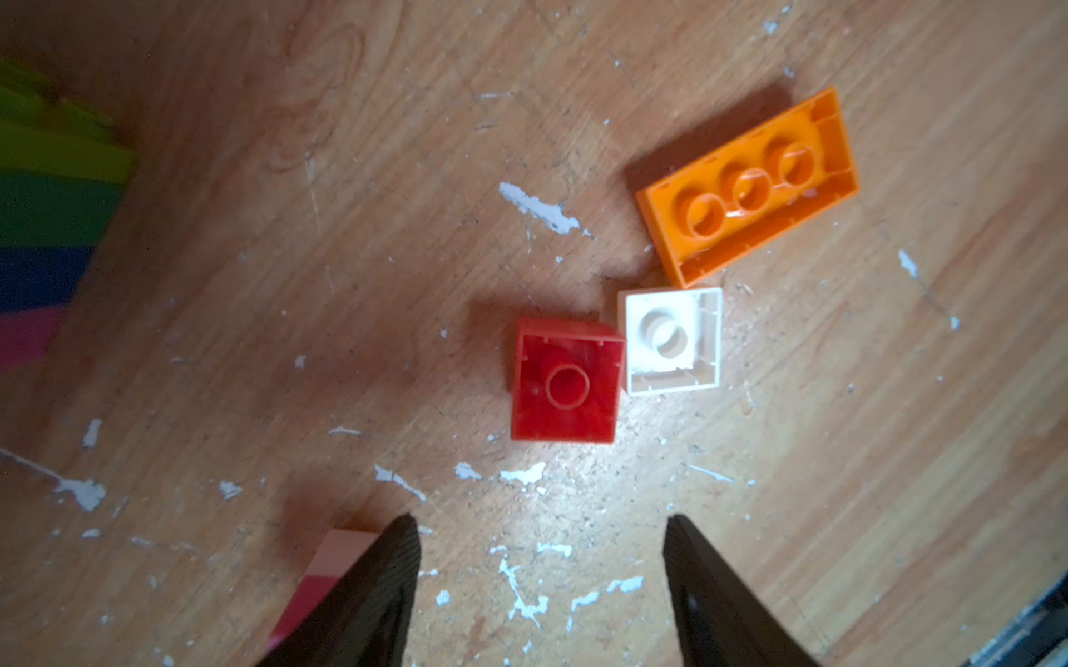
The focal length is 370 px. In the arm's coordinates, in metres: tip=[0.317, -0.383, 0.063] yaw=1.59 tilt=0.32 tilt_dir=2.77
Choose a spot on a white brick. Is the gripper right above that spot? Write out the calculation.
White brick: pixel (671, 340)
Spot straight below the gripper: (525, 450)
Offset right in the image ≈ 0.049 m
Offset up in the image ≈ 0.038 m
Image right, in the arm's axes = (cos(yaw), sin(yaw)) = (cos(1.59), sin(1.59)) = (-0.019, 1.000)
Image up, in the arm's axes = (-sin(yaw), cos(yaw)) = (-1.000, -0.019)
Move = offset right × image right + offset up × image up = 0.049 × (-0.019, 1.000) + 0.038 × (-1.000, -0.019) = (-0.039, 0.048) m
New position = tip + move = (0.317, -0.383) + (-0.039, 0.048) = (0.278, -0.335) m
Length of the move = √((-0.039)² + 0.048²) = 0.062 m
Lined up (within 0.02 m)? 0.062 ≥ 0.02, so no
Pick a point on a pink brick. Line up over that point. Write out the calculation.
Pink brick: pixel (340, 554)
Spot straight below the gripper: (525, 450)
Offset right in the image ≈ -0.065 m
Offset up in the image ≈ -0.028 m
Image right, in the arm's axes = (cos(yaw), sin(yaw)) = (cos(1.59), sin(1.59)) = (-0.019, 1.000)
Image up, in the arm's axes = (-sin(yaw), cos(yaw)) = (-1.000, -0.019)
Move = offset right × image right + offset up × image up = -0.065 × (-0.019, 1.000) + (-0.028) × (-1.000, -0.019) = (0.029, -0.064) m
New position = tip + move = (0.317, -0.383) + (0.029, -0.064) = (0.346, -0.447) m
Length of the move = √(0.029² + (-0.064)²) = 0.070 m
Lined up already (within 0.02 m)? 0.070 ≥ 0.02, so no
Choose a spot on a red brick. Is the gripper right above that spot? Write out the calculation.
Red brick: pixel (565, 382)
Spot straight below the gripper: (525, 450)
Offset right in the image ≈ 0.011 m
Offset up in the image ≈ 0.030 m
Image right, in the arm's axes = (cos(yaw), sin(yaw)) = (cos(1.59), sin(1.59)) = (-0.019, 1.000)
Image up, in the arm's axes = (-sin(yaw), cos(yaw)) = (-1.000, -0.019)
Move = offset right × image right + offset up × image up = 0.011 × (-0.019, 1.000) + 0.030 × (-1.000, -0.019) = (-0.030, 0.010) m
New position = tip + move = (0.317, -0.383) + (-0.030, 0.010) = (0.287, -0.373) m
Length of the move = √((-0.030)² + 0.010²) = 0.032 m
Lined up (within 0.02 m)? 0.032 ≥ 0.02, so no
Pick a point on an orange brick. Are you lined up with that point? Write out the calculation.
Orange brick: pixel (749, 184)
Spot straight below the gripper: (525, 450)
Offset right in the image ≈ 0.073 m
Offset up in the image ≈ 0.086 m
Image right, in the arm's axes = (cos(yaw), sin(yaw)) = (cos(1.59), sin(1.59)) = (-0.019, 1.000)
Image up, in the arm's axes = (-sin(yaw), cos(yaw)) = (-1.000, -0.019)
Move = offset right × image right + offset up × image up = 0.073 × (-0.019, 1.000) + 0.086 × (-1.000, -0.019) = (-0.087, 0.071) m
New position = tip + move = (0.317, -0.383) + (-0.087, 0.071) = (0.230, -0.312) m
Length of the move = √((-0.087)² + 0.071²) = 0.112 m
Lined up (within 0.02 m)? 0.112 ≥ 0.02, so no
